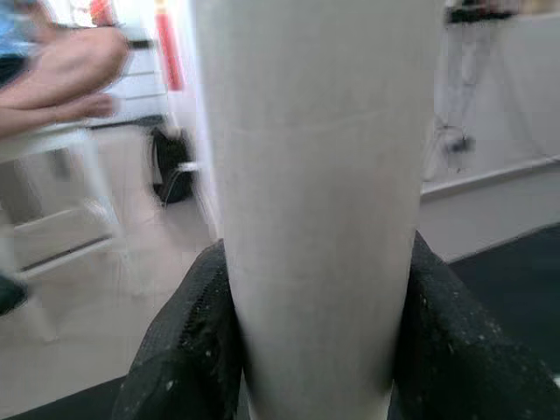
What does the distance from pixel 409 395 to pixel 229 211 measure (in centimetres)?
4.8

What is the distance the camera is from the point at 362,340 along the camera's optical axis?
2.42 inches

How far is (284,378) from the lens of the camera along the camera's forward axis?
6.5cm

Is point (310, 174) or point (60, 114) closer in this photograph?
point (310, 174)

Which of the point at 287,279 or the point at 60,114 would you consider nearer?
the point at 287,279

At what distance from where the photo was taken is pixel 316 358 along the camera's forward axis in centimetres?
6.2

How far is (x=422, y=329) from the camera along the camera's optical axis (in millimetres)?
63

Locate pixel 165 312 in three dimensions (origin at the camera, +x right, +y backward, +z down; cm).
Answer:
(-2.1, -6.5, 1.9)

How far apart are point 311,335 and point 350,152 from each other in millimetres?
31

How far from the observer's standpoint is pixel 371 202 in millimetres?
53

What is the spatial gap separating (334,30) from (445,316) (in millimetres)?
48

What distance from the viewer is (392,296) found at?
61mm

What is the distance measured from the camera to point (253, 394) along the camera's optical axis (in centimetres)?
7.2

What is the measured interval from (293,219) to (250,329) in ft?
0.08

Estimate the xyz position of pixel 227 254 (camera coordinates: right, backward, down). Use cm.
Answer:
(-0.9, -6.3, 0.8)

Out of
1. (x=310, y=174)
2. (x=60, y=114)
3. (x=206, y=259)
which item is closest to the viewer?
(x=310, y=174)

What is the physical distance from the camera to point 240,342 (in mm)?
69

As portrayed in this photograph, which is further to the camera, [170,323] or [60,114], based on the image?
[60,114]

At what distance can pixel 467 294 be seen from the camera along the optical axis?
64mm

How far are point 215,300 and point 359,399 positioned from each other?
0.03 m

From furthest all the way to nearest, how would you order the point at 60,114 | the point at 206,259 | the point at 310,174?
the point at 60,114
the point at 206,259
the point at 310,174

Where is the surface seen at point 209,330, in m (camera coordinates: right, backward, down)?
(-0.012, -0.060, 0.021)
